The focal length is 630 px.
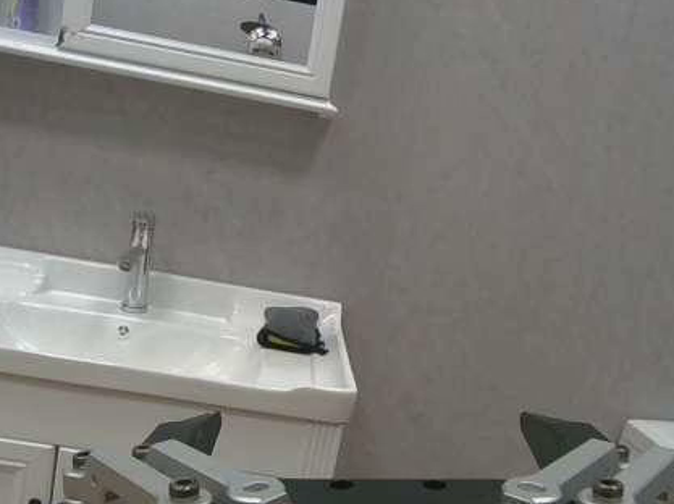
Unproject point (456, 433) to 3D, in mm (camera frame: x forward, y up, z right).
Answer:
(1358, -397, 259)

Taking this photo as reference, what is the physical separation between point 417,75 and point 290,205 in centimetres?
36.2

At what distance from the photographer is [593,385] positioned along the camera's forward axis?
1360mm

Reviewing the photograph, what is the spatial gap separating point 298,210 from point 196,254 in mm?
223

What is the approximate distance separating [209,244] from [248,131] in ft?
0.780

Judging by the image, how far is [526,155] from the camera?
1295 millimetres

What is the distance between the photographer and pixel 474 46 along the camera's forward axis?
1.262 metres

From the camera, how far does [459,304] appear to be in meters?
1.325

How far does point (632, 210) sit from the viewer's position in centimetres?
132.0

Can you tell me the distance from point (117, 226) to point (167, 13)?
1.365 ft

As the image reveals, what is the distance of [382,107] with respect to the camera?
126.5 centimetres

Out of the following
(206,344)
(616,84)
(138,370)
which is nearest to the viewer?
(138,370)

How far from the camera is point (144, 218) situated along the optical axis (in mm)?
1171

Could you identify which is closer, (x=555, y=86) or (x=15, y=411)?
(x=15, y=411)

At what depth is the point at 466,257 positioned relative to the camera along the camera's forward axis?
4.309 feet

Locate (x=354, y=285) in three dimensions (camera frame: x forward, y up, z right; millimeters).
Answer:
(1307, -69, 35)

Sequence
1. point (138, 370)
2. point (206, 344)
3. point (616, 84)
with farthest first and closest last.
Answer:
point (616, 84) → point (206, 344) → point (138, 370)

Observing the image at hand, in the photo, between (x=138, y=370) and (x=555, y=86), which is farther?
(x=555, y=86)

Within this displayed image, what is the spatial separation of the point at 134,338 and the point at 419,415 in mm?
613

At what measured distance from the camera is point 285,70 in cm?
113.5

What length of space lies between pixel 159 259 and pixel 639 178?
100.1 cm

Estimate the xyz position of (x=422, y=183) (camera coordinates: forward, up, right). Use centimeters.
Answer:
(128.9, 13.8, 17.2)

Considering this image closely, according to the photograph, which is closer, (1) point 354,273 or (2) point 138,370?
(2) point 138,370
